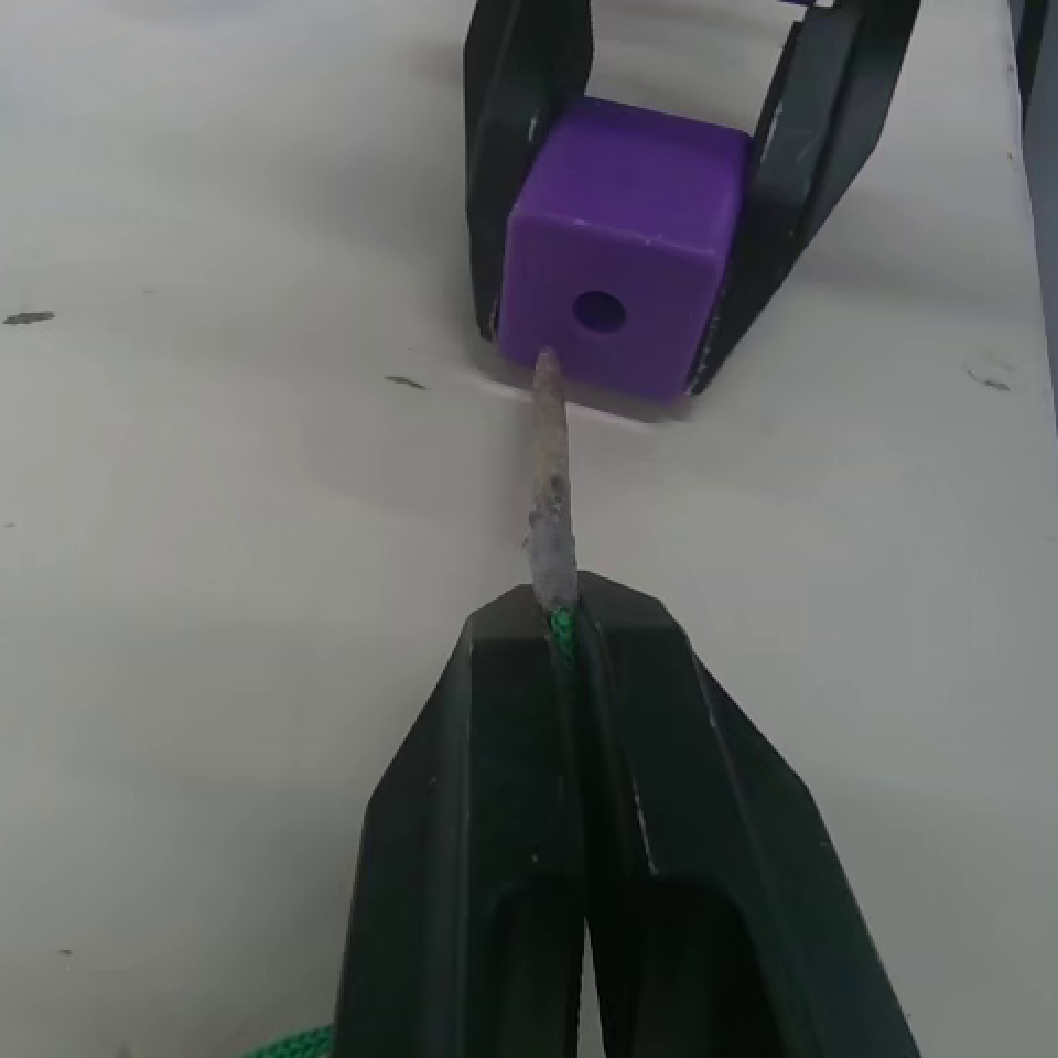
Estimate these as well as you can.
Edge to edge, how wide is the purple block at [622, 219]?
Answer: Around 2.8 cm, I'd say.
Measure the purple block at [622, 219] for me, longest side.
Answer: Around 4.0 cm, longest side.
